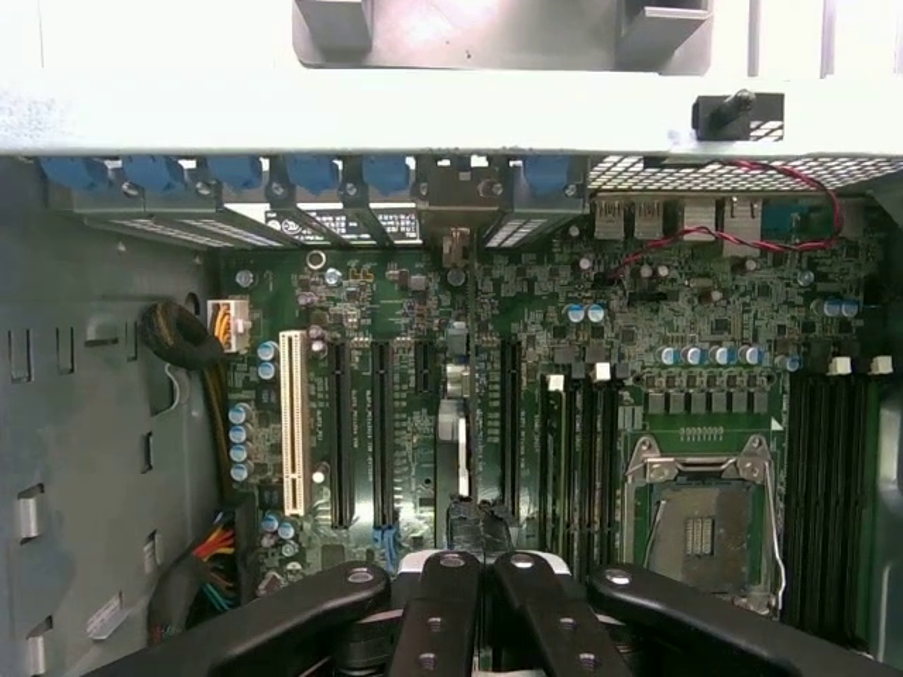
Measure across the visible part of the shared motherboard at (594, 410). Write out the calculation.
Actual span ~ 31.4 cm
Opposite edges: (229, 396), (866, 421)
Apparent span = sqrt((866 - 229)**2 + (421 - 396)**2) = 637 px
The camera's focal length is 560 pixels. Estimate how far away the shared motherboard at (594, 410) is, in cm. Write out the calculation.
Depth = focal length * actual span / apparent span = 560 * 31.4 / 637 = 27.6 cm
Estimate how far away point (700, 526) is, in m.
0.276
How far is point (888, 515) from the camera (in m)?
0.273
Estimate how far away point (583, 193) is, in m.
0.156
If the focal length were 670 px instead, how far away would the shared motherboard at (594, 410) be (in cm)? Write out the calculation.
Depth = focal length * actual span / apparent span = 670 * 31.4 / 637 = 33.0 cm
